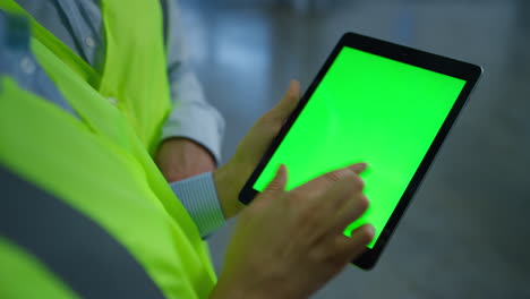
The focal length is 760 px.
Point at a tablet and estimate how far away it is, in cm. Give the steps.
Pixel: (370, 126)
Opposite edges: (246, 203), (450, 58)
Size in the image = sqrt((450 - 246)^2 + (203 - 58)^2) = 250 px
Real size: about 23.5 cm
Distance from the camera = focal length * real size / size in the image = 760 * 23.5 / 250 = 71.4 cm
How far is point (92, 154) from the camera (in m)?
0.54
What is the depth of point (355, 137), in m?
0.71
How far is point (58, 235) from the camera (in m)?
0.51
